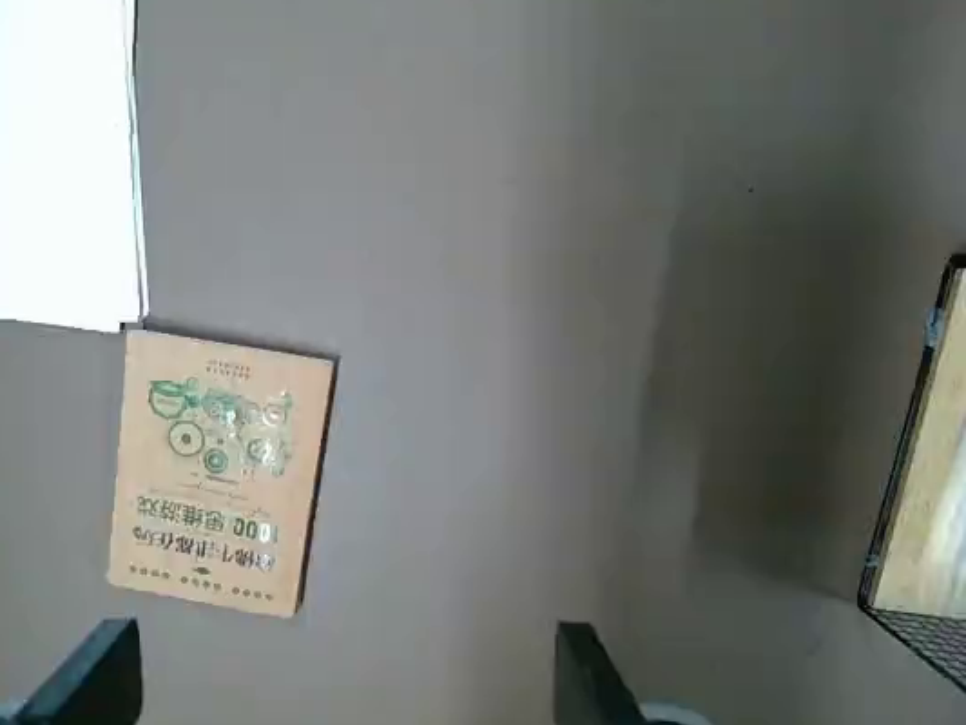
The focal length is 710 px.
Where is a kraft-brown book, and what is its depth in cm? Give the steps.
Location: (225, 473)
Edge pixels: (118, 458), (317, 488)
Apparent span = sqrt((317 - 118)**2 + (488 - 458)**2) = 201 px
True span ~ 17.3 cm
Distance = focal length * true span / apparent span = 710 * 17.3 / 201 = 61.1 cm
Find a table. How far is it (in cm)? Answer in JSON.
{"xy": [441, 502], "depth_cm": 60.3}
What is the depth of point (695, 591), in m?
0.605
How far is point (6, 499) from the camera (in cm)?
62.6
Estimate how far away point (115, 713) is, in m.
0.129
